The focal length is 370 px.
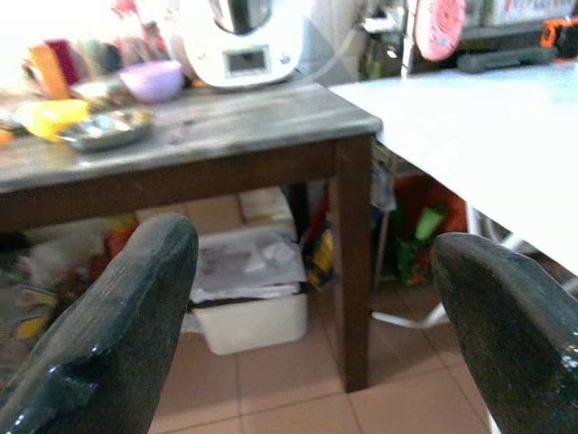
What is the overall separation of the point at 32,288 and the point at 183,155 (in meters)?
0.877

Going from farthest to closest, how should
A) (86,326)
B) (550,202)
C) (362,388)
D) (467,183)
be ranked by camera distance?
1. (362,388)
2. (467,183)
3. (550,202)
4. (86,326)

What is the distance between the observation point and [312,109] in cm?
67.8

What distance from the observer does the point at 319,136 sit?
574 mm

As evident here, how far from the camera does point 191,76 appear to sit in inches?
40.02

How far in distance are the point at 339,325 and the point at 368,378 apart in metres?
0.208

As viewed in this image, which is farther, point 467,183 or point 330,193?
point 330,193

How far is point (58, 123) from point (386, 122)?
22.05 inches

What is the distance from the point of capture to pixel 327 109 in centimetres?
66.6

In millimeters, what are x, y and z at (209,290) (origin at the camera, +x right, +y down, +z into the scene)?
(-217, 202, 967)

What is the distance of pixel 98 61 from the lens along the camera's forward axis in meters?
1.055

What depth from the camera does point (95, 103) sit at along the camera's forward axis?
2.858 ft

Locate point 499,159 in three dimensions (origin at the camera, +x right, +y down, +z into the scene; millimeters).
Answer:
(225, -59, 395)

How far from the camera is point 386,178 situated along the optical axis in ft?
3.067

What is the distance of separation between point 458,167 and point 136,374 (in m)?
0.414

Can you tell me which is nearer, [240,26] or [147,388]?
[147,388]

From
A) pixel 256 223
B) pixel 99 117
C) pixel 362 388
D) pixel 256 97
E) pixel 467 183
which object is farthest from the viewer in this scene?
pixel 256 223

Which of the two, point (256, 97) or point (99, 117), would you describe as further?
point (256, 97)

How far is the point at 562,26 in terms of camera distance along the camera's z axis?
0.835 metres

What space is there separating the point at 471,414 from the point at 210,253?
2.638 feet

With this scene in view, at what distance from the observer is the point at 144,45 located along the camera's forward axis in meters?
0.970

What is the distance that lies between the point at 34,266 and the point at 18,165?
66.8 cm

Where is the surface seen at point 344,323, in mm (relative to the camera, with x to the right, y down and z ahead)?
(117, 244, 819)
